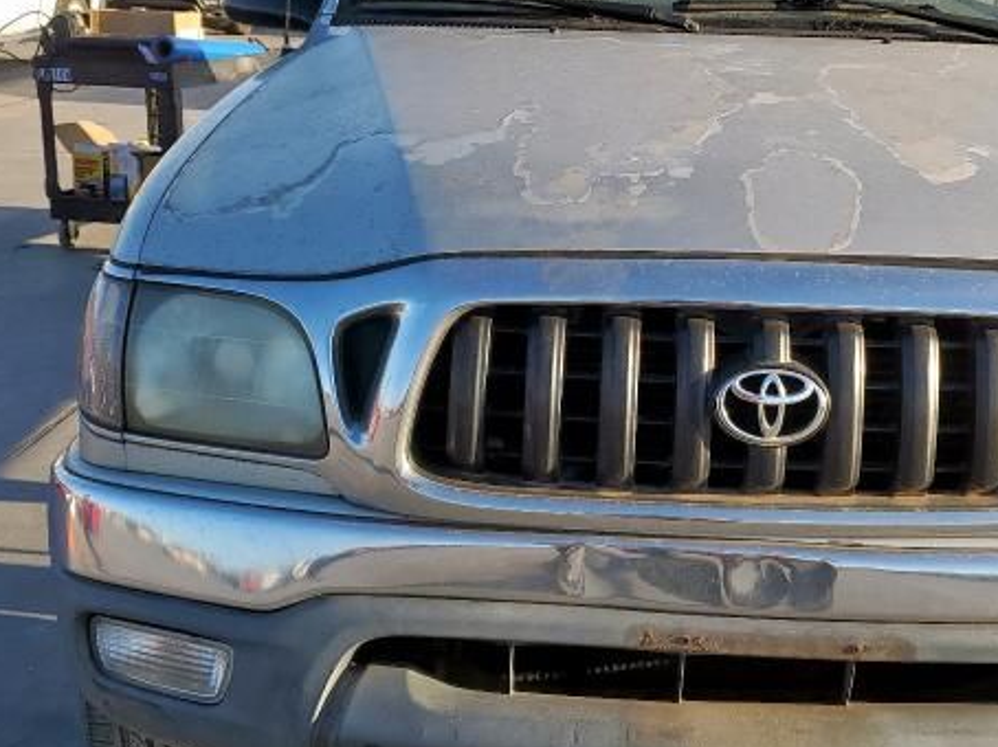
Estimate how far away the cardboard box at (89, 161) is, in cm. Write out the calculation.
Endpoints: (85, 120), (85, 189)
True span ≈ 32.1 cm
Span in pixels = 189 - 120 = 69 px
Focal length ≈ 1430 px
Distance from the camera = focal length · true span / span in pixels = 1430 · 32.1 / 69 = 665.3 cm
